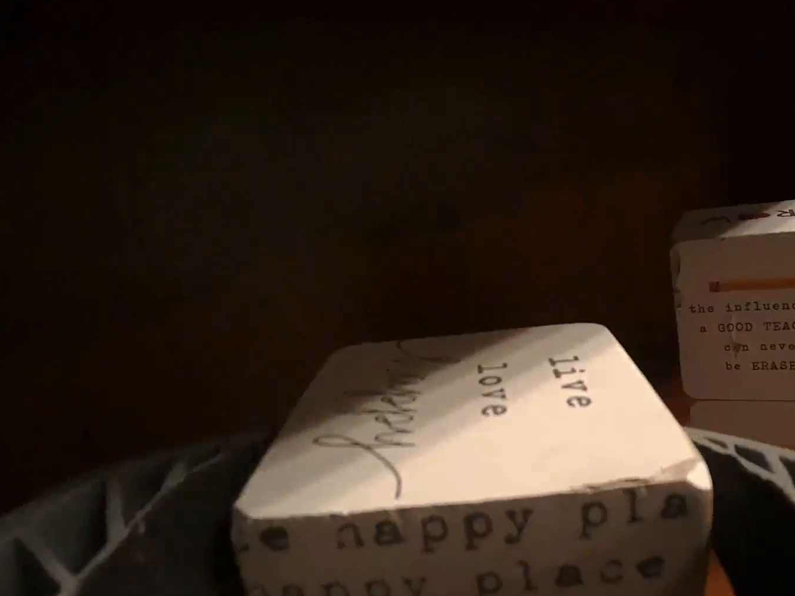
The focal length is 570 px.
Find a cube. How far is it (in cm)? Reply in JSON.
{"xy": [470, 524], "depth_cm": 7.5}
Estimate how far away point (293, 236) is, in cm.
28.8
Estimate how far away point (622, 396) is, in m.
0.101
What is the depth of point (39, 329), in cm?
21.3
